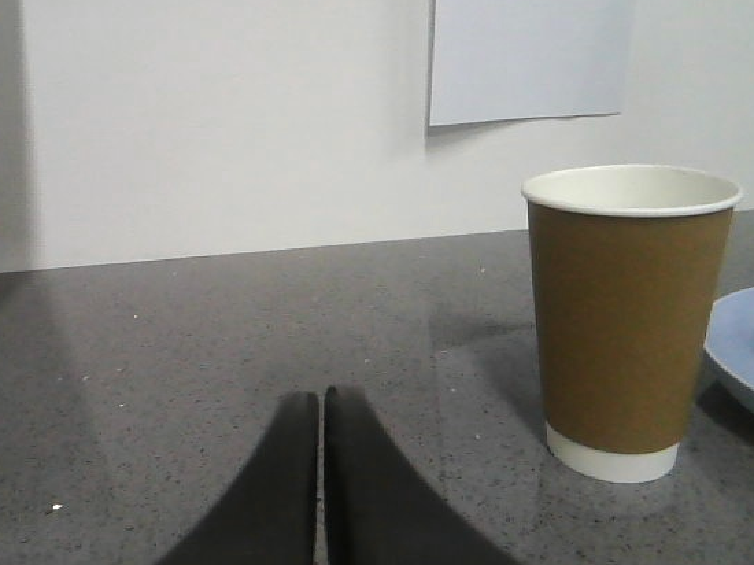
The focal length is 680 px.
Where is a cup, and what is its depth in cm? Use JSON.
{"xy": [628, 237], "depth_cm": 26.9}
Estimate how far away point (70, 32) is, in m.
0.631
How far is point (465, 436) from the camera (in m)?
0.343
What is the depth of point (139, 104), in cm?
65.8
